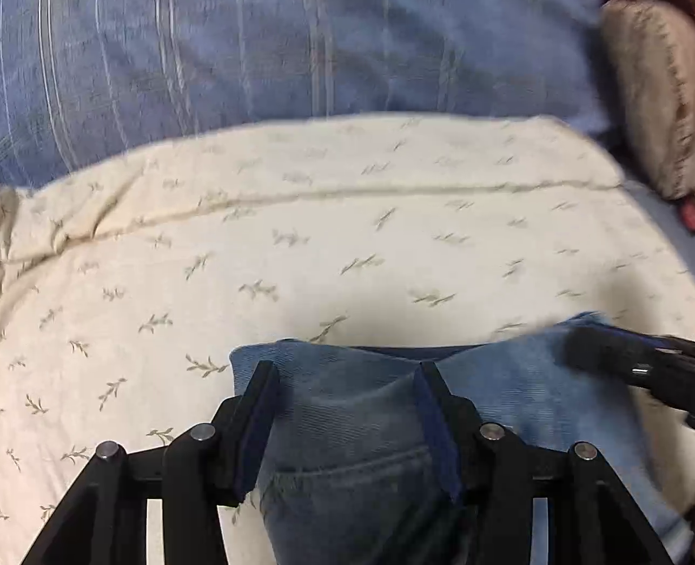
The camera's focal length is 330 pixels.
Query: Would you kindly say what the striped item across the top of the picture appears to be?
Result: It appears to be blue fabric with thin pale stripes.
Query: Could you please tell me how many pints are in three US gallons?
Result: 24 pints
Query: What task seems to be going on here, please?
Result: Handling or folding a denim garment
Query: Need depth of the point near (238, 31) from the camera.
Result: about 0.245 m
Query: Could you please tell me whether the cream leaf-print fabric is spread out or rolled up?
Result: Spread out
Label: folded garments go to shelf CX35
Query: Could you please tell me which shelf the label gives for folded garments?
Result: Shelf CX35
